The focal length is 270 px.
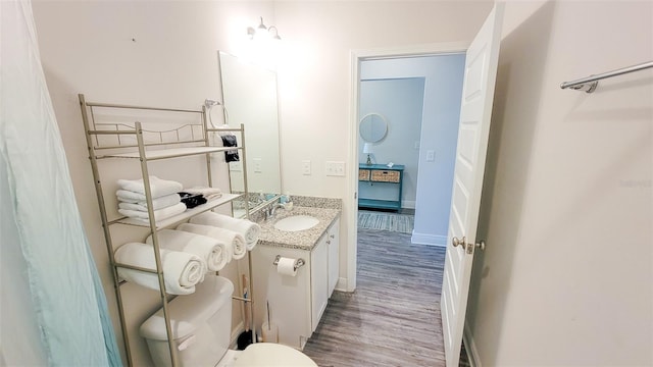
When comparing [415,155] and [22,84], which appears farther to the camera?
[415,155]

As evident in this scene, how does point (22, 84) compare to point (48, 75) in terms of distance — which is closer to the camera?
point (22, 84)

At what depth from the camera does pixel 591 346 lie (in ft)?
2.47

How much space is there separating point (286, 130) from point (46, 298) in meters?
1.88

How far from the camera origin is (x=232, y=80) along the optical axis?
5.65 feet

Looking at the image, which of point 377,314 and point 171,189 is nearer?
point 171,189

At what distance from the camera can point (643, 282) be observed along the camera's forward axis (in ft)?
2.02

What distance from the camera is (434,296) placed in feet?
8.12

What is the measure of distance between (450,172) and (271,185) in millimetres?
2157

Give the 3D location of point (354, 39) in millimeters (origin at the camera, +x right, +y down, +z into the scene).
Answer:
(213, -1097, 2064)

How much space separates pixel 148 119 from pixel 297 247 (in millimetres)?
1049

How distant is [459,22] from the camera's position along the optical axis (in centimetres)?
189

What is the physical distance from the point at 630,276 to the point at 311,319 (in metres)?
1.60

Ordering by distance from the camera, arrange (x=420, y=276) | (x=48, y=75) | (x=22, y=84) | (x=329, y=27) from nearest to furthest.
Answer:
(x=22, y=84) < (x=48, y=75) < (x=329, y=27) < (x=420, y=276)

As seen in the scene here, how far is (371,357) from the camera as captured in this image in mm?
1848

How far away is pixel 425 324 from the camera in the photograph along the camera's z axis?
2.13 metres

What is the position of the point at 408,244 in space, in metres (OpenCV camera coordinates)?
(1.06, 0.79, 3.52)

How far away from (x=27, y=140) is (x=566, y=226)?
1.50m

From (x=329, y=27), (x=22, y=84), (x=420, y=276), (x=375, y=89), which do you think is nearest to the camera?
(x=22, y=84)

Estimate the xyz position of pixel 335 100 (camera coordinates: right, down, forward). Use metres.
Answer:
(0.07, -0.67, 2.18)

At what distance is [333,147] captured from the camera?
2279 millimetres

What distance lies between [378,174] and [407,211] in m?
0.87

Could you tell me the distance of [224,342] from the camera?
1.33 meters
